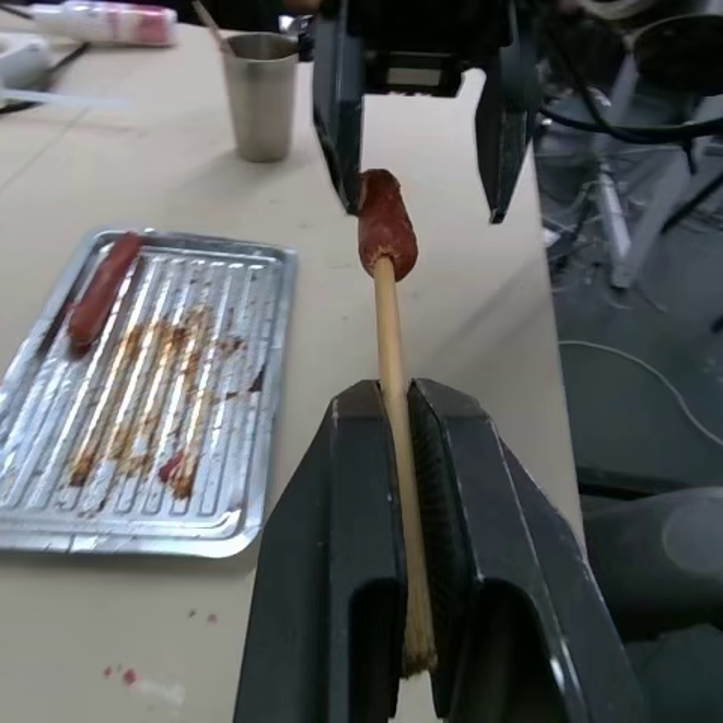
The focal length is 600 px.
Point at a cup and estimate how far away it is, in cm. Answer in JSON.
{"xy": [261, 95], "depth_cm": 45.1}
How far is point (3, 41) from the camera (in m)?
0.555
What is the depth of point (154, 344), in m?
0.322
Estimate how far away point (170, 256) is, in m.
0.373
